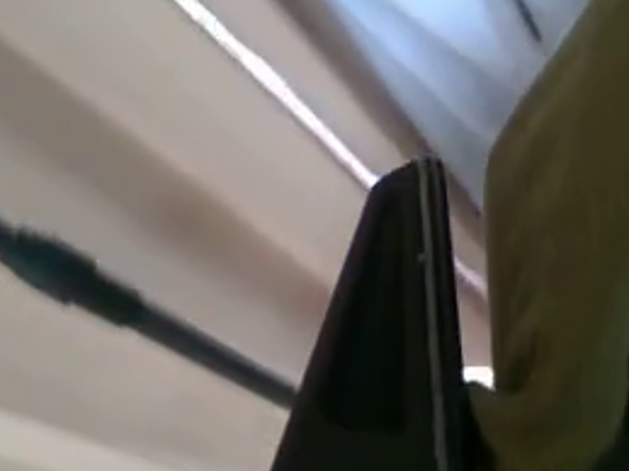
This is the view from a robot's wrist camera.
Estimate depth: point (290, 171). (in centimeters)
Point (290, 171) sits about 68.1 centimeters away.
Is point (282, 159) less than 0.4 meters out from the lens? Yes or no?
no
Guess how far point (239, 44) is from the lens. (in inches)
Depth: 22.4 inches.
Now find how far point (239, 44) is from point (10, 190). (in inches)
About 7.4 inches apart.
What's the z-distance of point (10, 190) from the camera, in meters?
0.571 meters or so.
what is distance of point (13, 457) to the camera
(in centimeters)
Looks like 77.8 centimeters.
